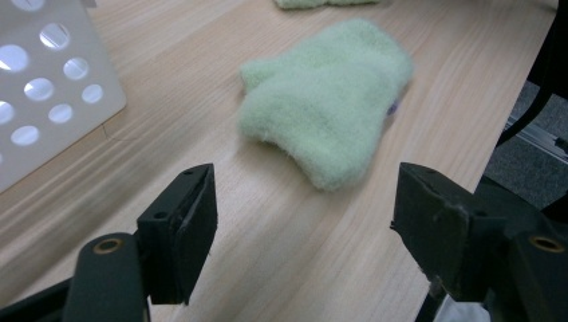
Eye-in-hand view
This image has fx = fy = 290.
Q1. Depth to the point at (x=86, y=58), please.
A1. That's 4.5in.

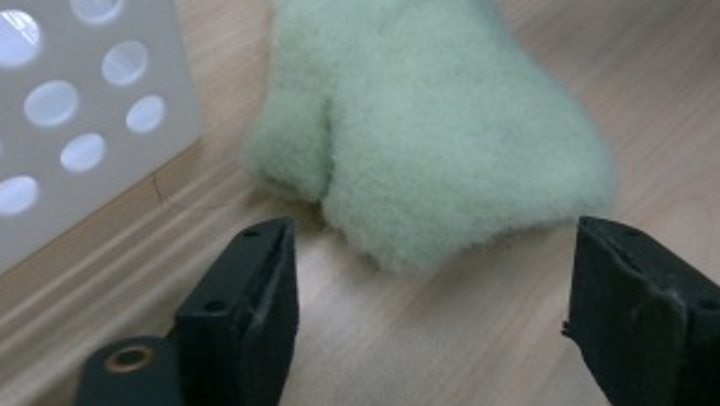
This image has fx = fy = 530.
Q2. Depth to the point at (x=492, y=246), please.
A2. That's 5.1in.

